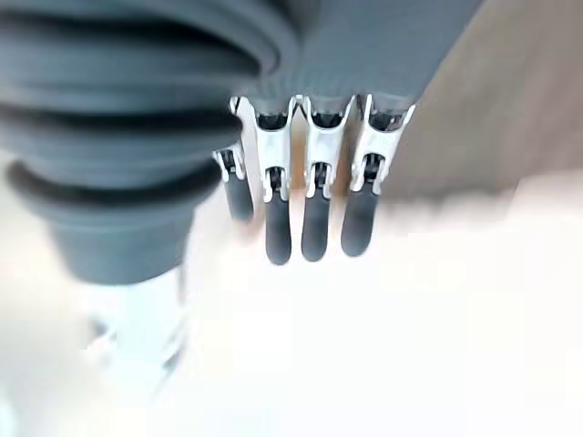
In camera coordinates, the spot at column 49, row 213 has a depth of 3.5 inches.
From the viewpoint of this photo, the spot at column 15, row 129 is 2.6 inches away.
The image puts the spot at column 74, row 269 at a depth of 5.5 inches.
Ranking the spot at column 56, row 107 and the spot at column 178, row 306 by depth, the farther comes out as the spot at column 178, row 306.
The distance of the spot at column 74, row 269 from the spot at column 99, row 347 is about 3.2 inches.
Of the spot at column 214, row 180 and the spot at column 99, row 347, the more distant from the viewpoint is the spot at column 99, row 347.
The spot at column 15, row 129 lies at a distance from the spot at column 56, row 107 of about 0.5 inches.
